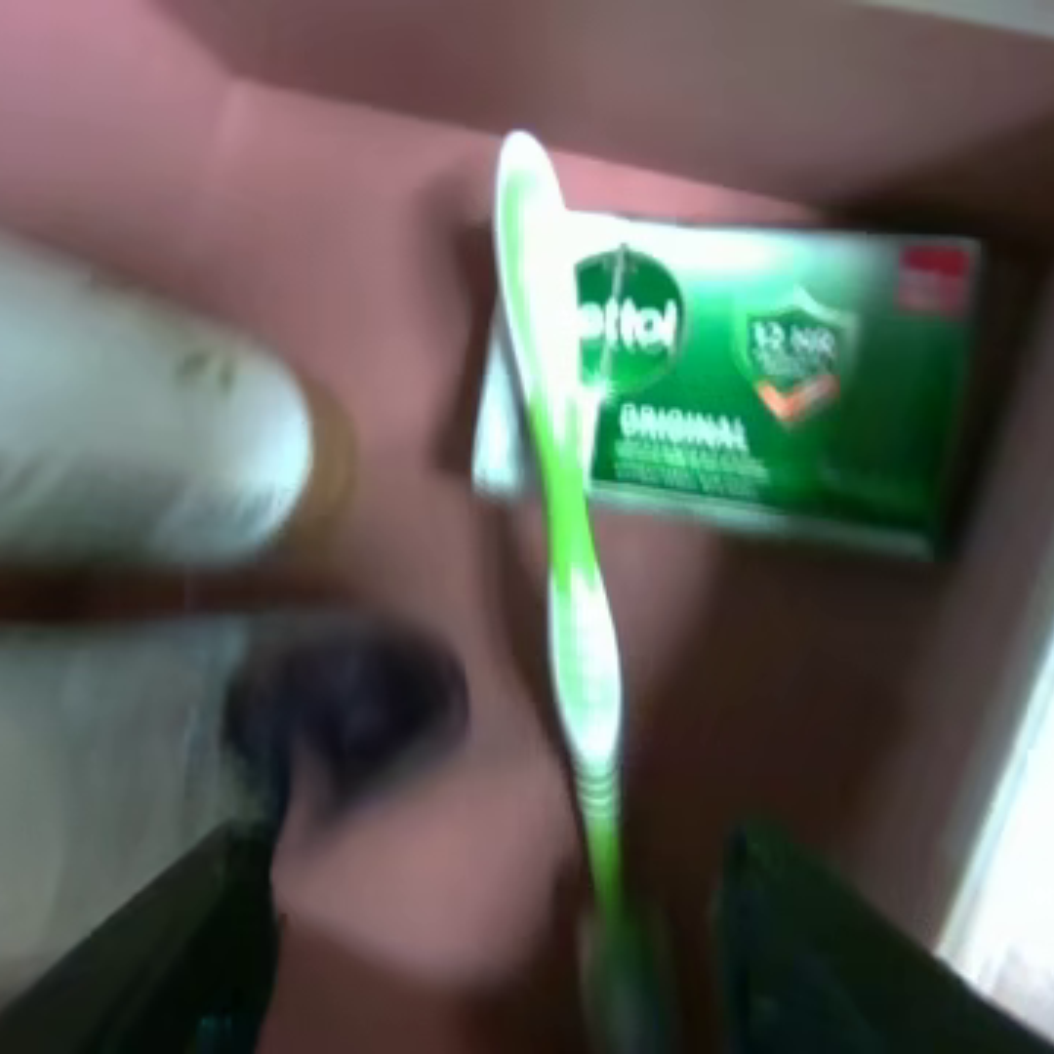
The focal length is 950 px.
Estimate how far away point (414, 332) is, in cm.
22.1
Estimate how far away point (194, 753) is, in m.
0.135
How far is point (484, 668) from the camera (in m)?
0.214
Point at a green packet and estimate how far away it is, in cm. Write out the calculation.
Pixel: (774, 338)
Edges: (582, 373), (962, 398)
Size in the image = √((962 − 582)² + (398 − 373)²) = 381 px
True size ≈ 6.6 cm
Distance = focal length × true size ÷ size in the image = 950 × 6.6 ÷ 381 = 16.5 cm
